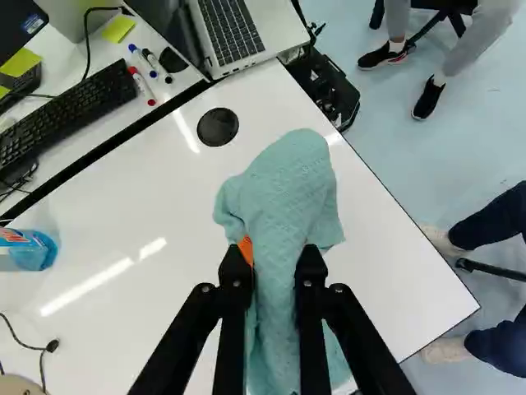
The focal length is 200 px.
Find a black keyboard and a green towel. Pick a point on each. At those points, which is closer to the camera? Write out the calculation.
Black keyboard: at (234, 36), depth: about 42.7 cm
Green towel: at (280, 203), depth: about 11.5 cm
Depths: 11.5 < 42.7
Closer: green towel
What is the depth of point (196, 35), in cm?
43.9
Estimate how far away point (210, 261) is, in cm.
34.8
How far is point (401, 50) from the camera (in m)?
1.171
